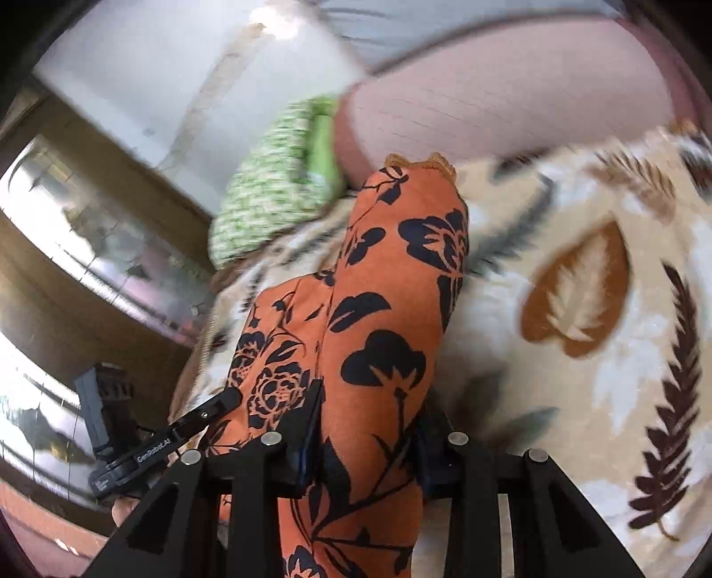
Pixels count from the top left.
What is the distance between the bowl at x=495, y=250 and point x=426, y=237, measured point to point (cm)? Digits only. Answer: not in this picture
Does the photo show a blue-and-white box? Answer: no
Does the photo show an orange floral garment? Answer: yes
